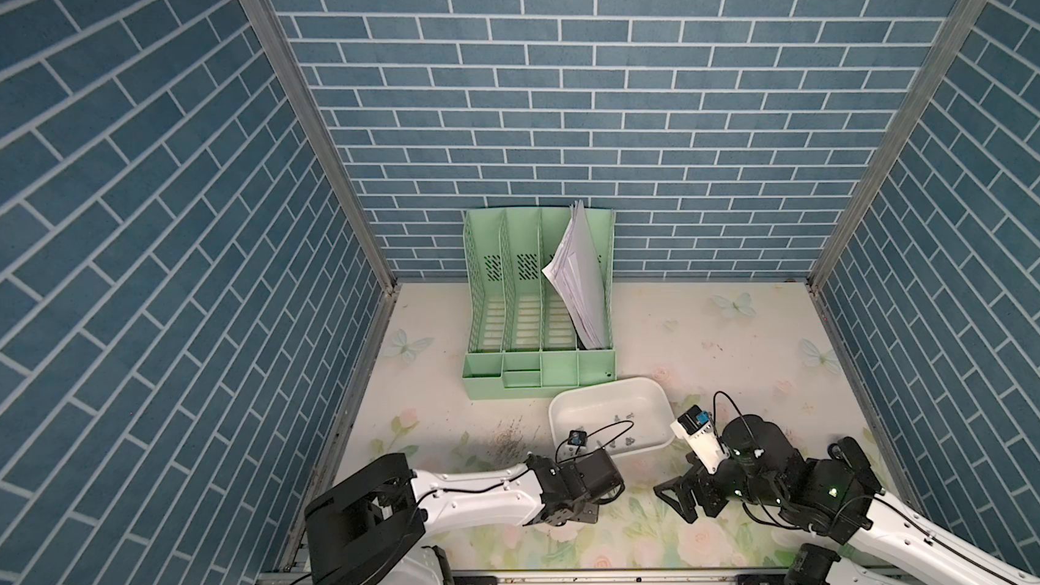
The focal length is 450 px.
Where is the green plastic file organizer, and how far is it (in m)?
(521, 338), 1.104 m
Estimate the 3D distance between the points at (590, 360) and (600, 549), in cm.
38.0
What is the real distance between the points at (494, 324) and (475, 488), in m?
0.648
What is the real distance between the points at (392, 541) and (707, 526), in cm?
60.8
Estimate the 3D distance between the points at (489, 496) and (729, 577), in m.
0.515
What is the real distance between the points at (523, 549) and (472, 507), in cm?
36.6
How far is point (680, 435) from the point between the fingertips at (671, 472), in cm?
10.4
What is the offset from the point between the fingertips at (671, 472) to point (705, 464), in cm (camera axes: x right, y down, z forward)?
3.2, -4.2, -9.2
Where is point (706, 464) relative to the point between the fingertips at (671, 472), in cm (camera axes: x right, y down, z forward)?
3.4, -4.2, -9.2
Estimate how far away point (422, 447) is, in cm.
92.4
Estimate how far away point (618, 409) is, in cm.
98.4
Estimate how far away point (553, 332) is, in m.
1.120
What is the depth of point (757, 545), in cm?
81.3
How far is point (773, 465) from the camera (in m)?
0.549
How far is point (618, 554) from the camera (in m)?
0.805
